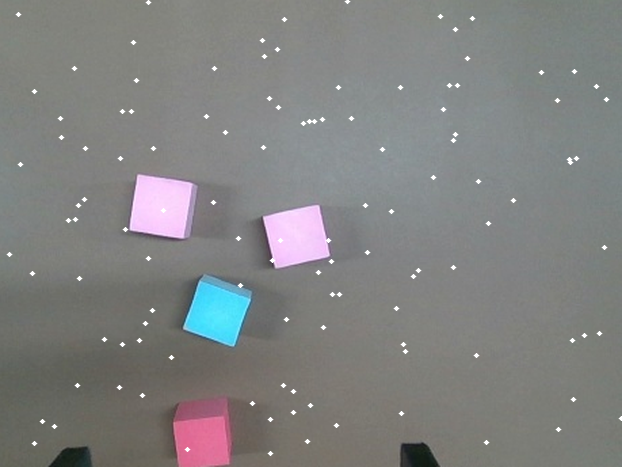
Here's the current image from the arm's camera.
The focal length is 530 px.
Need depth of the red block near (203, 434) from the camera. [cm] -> 57.5 cm
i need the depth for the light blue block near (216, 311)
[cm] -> 57.6 cm
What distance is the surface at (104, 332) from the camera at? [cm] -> 62.4 cm
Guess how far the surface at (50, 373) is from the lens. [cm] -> 62.1 cm
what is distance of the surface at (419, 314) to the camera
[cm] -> 65.2 cm
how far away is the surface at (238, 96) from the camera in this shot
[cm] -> 62.2 cm
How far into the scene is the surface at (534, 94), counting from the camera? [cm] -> 64.8 cm
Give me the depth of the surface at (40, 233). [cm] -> 61.2 cm
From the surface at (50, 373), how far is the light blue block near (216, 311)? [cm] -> 23.7 cm
